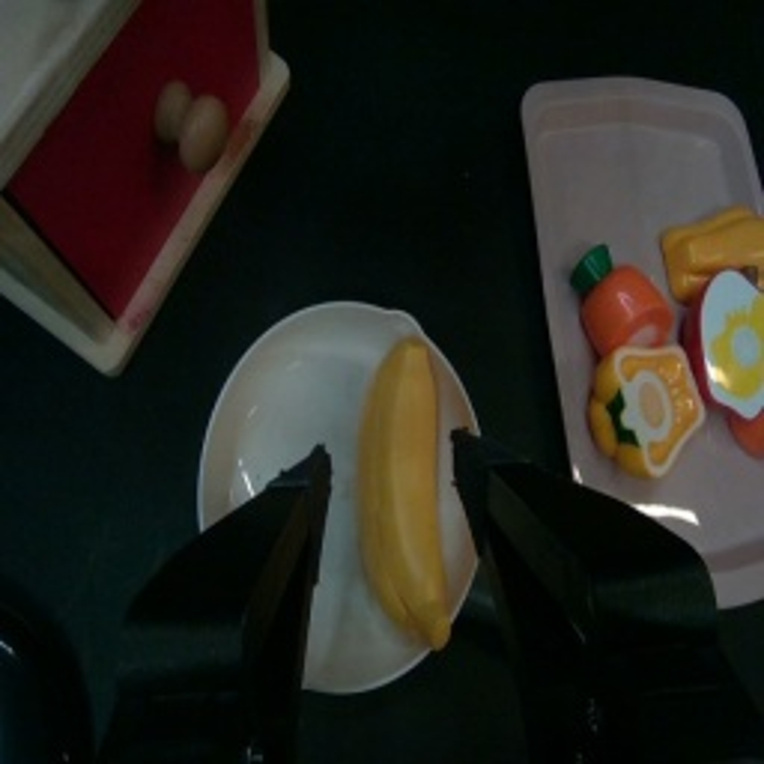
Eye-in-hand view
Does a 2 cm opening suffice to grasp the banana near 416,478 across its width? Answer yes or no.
no

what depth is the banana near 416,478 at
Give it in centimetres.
19.8

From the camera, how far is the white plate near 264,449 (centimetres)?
21.5

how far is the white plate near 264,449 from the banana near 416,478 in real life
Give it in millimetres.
71

